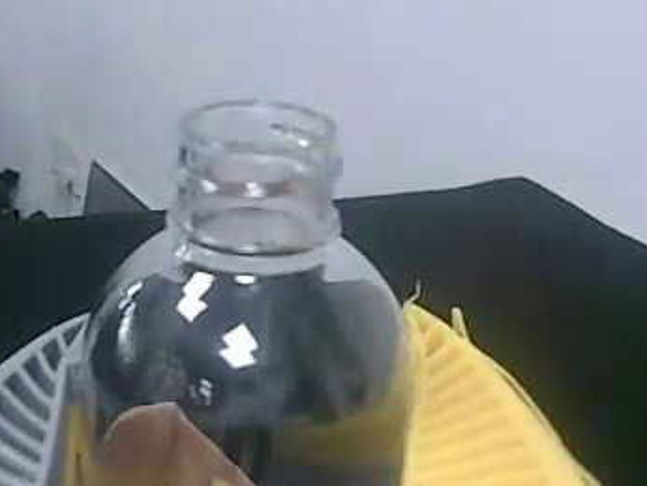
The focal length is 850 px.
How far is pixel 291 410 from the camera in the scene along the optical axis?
10.1cm

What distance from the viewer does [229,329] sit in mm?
101

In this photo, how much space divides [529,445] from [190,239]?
0.045 m

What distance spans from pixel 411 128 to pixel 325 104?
13.8cm

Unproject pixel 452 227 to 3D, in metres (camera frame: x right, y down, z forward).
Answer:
(0.100, -0.012, 0.678)

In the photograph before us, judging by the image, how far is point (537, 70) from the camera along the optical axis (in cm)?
81.9

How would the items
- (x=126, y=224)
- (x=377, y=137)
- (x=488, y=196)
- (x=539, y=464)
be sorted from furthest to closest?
(x=377, y=137) > (x=488, y=196) > (x=126, y=224) > (x=539, y=464)

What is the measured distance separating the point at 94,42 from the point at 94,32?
0.63 inches

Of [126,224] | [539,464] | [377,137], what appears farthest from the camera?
[377,137]

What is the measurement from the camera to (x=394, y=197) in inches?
27.92

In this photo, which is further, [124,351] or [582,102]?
[582,102]

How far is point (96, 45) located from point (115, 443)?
142.5 centimetres

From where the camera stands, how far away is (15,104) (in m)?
1.678

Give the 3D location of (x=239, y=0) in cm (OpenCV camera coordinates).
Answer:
(-11.3, -32.6, 112.6)

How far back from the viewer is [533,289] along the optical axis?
23.73 inches

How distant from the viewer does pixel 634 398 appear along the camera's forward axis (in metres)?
0.497

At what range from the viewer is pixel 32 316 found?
16.87 inches

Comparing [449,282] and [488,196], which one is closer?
[449,282]

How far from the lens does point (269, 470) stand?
0.101 meters

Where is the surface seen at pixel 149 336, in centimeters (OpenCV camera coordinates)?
(-2.1, 1.1, 10.3)

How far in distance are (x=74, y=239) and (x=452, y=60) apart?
0.503 m

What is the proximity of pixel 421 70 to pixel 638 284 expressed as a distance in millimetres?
365

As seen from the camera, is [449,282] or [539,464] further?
[449,282]
